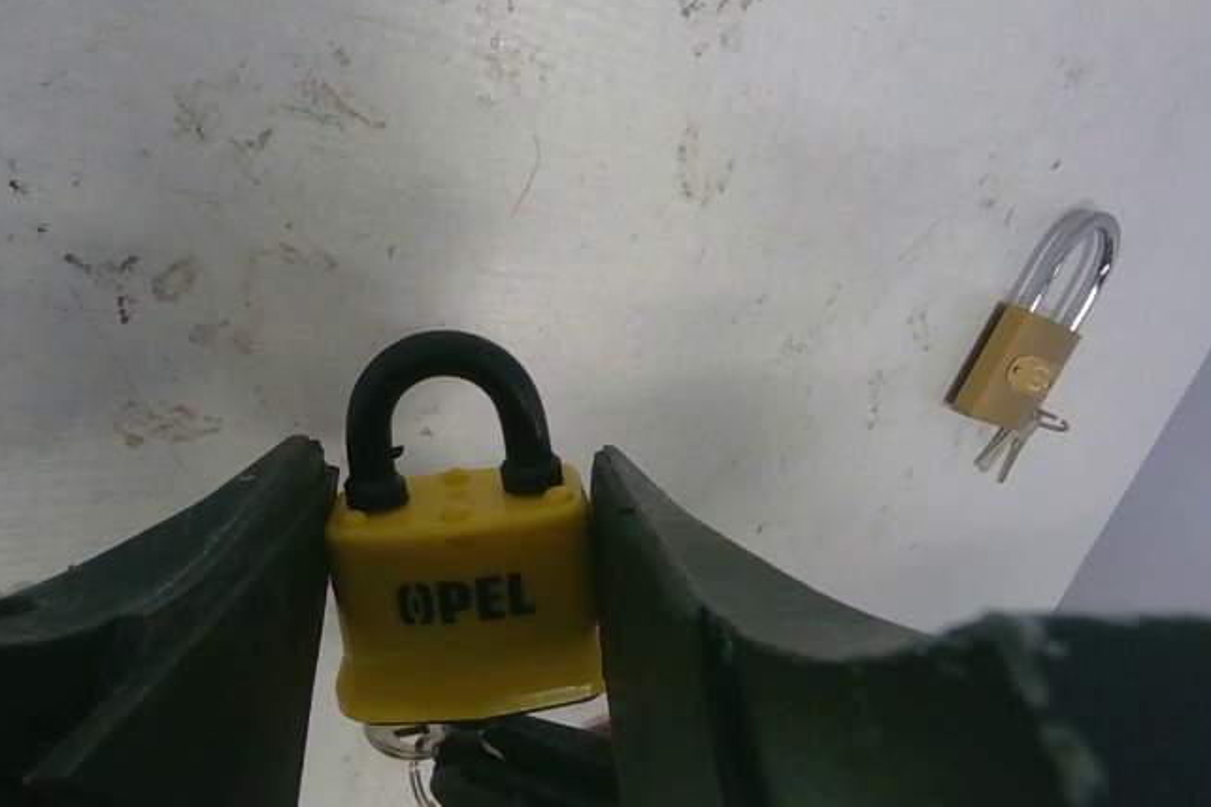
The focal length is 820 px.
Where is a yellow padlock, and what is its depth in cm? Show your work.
Position in the image: (459, 543)
Edges: (446, 333), (471, 719)
Apparent size = sqrt((471 - 446)**2 + (719 - 333)**2) = 387 px
Actual size ~ 6.3 cm
Depth = focal length * actual size / apparent size = 820 * 6.3 / 387 = 13.3 cm
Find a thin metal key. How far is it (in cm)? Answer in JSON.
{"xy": [1053, 425], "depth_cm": 40.7}
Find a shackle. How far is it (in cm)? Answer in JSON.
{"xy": [442, 353], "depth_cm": 13.1}
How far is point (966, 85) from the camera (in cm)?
26.9
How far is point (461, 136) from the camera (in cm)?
18.1
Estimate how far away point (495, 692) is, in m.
0.13
